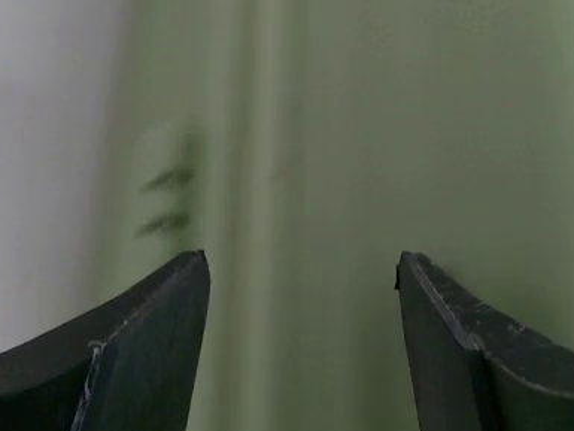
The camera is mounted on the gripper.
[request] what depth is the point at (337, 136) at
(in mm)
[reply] Looks like 191mm.
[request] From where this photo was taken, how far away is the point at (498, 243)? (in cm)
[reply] About 14.8cm.
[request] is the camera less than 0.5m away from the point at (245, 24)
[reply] yep
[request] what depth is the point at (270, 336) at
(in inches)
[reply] 7.4in or so.
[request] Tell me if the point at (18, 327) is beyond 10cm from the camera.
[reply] yep
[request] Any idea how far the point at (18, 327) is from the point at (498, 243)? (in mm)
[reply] Around 214mm.
